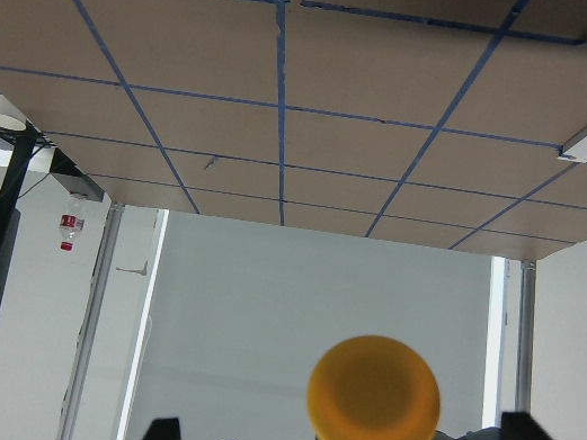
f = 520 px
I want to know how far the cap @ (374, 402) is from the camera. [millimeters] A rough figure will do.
152 mm.
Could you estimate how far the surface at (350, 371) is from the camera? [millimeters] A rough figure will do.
155 mm.
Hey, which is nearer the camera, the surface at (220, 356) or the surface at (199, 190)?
The surface at (199, 190).
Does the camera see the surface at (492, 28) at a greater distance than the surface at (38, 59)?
No.
